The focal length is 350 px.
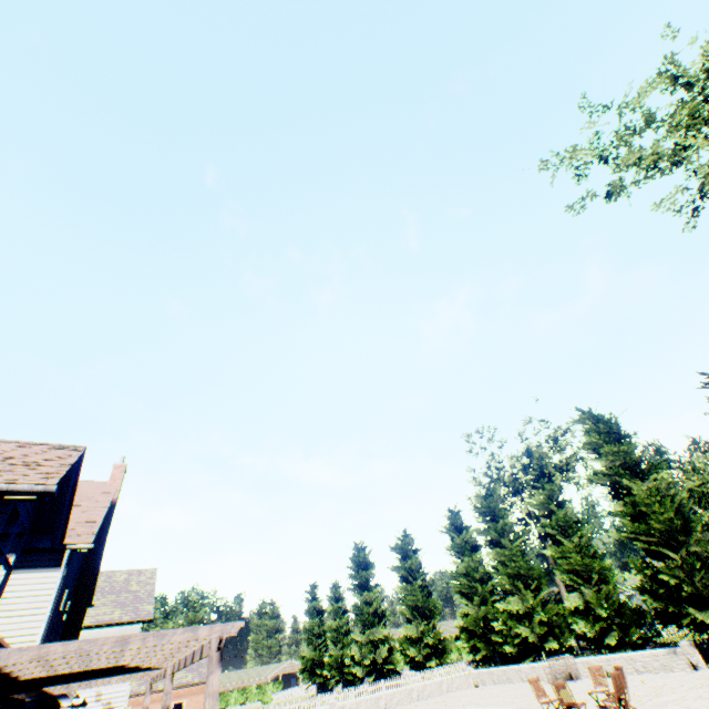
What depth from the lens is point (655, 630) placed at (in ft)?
133

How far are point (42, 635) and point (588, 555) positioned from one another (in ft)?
91.5

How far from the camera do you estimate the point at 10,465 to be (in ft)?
21.0

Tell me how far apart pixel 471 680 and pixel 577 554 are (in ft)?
39.9

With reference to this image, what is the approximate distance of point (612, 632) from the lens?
2052 centimetres

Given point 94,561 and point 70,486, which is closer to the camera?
point 70,486

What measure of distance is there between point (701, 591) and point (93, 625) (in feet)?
119

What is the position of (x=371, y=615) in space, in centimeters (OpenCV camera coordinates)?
(190, 2882, 3916)

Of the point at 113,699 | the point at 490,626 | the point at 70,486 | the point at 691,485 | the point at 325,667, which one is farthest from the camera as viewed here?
the point at 691,485

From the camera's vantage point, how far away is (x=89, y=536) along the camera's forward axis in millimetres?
12844

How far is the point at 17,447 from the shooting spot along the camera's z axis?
7277mm

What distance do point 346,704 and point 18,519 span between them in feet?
76.9

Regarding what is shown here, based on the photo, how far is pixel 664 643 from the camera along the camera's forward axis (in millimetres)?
19312

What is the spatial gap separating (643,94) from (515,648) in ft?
104

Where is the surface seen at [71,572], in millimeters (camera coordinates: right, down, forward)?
(-10317, 7935, 12922)

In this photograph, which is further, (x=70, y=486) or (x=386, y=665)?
(x=386, y=665)

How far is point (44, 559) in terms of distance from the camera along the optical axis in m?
11.9

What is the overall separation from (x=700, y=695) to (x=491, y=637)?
19586 mm

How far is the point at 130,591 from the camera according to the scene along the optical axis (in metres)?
28.1

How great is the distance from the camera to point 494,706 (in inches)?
647

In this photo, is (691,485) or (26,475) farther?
(691,485)

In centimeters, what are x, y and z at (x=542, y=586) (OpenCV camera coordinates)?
(1359, 1680, 2566)

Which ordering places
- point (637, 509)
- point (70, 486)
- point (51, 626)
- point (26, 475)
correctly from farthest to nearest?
1. point (637, 509)
2. point (51, 626)
3. point (70, 486)
4. point (26, 475)
